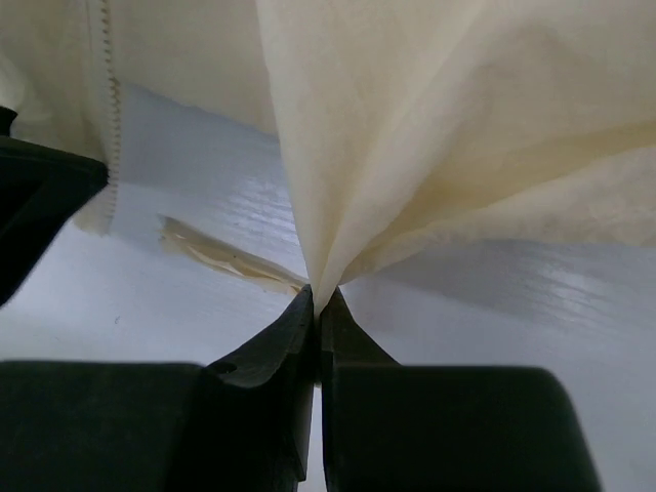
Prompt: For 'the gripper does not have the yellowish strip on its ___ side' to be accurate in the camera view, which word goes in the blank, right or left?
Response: right

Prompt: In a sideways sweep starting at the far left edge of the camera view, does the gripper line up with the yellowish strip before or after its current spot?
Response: before

